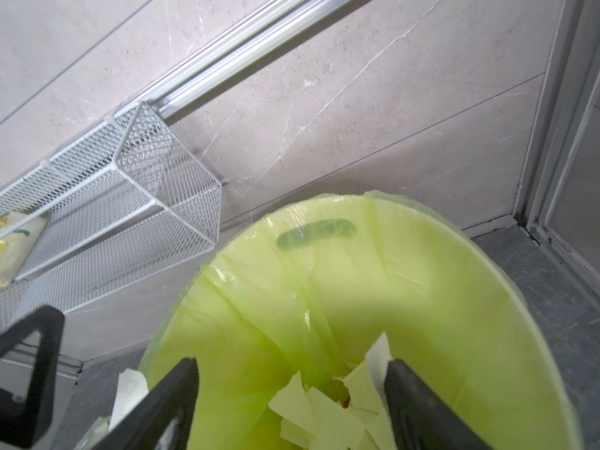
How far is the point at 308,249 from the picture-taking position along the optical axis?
0.25 metres

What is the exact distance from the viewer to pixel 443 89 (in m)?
0.30

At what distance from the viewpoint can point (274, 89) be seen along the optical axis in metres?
0.28

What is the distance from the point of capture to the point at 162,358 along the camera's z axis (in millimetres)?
209

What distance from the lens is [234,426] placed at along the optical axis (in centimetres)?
23.2

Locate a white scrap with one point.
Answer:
[127,389]

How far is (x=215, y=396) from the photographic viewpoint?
0.772ft

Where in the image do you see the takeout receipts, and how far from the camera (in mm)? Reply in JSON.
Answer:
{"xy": [337, 405], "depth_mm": 303}

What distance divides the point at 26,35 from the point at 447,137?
0.47 meters

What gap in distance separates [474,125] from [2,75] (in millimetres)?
540

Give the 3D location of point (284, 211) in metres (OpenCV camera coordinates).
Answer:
(-0.015, -0.012, 0.242)

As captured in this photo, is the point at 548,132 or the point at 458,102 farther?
the point at 548,132

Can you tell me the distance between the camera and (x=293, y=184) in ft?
1.21

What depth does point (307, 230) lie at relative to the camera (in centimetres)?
24.1

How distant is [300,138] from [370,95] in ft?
0.31

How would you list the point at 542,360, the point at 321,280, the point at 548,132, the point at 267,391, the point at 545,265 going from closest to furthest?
the point at 542,360 < the point at 321,280 < the point at 267,391 < the point at 548,132 < the point at 545,265

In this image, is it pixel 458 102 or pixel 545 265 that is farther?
pixel 545 265

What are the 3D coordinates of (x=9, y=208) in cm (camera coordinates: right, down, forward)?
(-37.9, -2.0, 32.0)

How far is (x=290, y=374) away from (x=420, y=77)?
36.8cm
